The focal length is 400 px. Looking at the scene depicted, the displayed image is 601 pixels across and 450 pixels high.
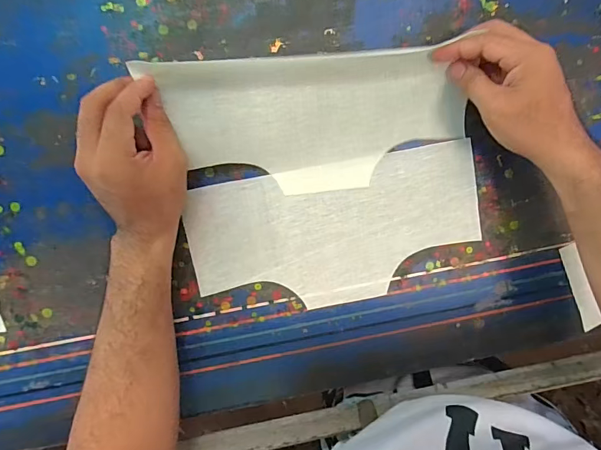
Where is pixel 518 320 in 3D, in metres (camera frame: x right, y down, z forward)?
(0.254, 0.111, 0.450)

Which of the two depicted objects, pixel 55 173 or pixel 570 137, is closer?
pixel 570 137

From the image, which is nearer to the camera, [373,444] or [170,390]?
[373,444]

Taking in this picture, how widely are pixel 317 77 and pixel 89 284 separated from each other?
316mm

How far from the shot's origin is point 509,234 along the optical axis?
16.87 inches

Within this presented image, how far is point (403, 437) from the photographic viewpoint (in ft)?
1.160

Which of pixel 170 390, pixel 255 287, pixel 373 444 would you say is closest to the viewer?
pixel 373 444

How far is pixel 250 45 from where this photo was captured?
0.404 m

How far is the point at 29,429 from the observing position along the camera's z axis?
50.0cm

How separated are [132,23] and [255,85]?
5.44 inches

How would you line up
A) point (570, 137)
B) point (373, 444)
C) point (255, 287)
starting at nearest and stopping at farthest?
point (570, 137) < point (373, 444) < point (255, 287)

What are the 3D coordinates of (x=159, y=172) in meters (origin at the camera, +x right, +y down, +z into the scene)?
(-0.120, -0.045, 0.352)

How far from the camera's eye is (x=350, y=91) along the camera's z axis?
15.25 inches

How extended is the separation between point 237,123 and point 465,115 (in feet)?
0.764

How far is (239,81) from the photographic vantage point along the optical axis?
14.82 inches

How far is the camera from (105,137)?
32.6 centimetres

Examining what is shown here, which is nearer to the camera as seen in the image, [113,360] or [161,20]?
[113,360]

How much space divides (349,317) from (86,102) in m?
0.323

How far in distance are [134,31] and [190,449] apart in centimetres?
44.6

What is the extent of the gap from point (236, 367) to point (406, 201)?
268 millimetres

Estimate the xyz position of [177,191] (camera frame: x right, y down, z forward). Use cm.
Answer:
(-11.2, -3.1, 37.5)

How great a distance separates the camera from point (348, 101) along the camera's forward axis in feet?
1.282

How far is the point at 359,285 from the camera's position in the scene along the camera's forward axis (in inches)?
17.17
